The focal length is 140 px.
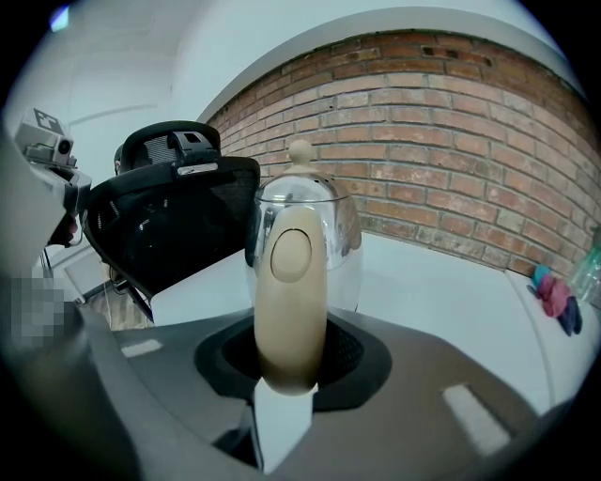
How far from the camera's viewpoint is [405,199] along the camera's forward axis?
37.1 cm

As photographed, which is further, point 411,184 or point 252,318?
point 411,184

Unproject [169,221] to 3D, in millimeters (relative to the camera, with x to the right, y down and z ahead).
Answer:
(-305, -34, 269)

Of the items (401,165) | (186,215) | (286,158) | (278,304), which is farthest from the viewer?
(286,158)

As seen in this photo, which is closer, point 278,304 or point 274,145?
point 278,304

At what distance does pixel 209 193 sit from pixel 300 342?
40.0cm

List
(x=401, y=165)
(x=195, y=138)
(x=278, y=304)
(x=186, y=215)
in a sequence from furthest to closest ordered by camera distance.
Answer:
1. (x=401, y=165)
2. (x=186, y=215)
3. (x=195, y=138)
4. (x=278, y=304)

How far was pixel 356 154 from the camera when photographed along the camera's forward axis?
1.361 feet

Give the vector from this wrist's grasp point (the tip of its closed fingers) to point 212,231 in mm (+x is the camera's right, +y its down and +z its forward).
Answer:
(-258, -66, 295)

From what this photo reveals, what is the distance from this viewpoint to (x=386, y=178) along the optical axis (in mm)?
386

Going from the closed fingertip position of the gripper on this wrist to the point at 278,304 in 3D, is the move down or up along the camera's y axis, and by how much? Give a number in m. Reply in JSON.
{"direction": "up", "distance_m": 0.017}

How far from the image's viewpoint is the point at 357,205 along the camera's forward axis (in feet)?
1.564

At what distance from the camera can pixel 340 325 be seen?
7.2 centimetres

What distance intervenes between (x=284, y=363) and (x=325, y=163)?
559mm

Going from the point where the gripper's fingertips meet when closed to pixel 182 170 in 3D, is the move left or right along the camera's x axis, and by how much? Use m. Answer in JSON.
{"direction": "left", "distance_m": 0.222}

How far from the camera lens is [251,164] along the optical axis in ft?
1.379

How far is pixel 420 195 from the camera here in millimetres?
339

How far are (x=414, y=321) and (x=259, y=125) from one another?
921 millimetres

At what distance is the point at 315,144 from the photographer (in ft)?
1.591

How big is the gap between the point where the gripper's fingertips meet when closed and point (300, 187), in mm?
92

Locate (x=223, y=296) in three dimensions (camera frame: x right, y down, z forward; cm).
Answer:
(-15.0, 12.1, 25.1)

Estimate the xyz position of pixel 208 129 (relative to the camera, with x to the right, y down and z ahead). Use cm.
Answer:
(-25.5, -30.3, 30.9)

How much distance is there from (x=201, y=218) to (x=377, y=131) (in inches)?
22.83

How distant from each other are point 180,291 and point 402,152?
2.246ft

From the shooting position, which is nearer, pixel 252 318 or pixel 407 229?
pixel 252 318

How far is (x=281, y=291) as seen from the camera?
0.071m

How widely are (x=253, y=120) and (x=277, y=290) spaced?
2.895 ft
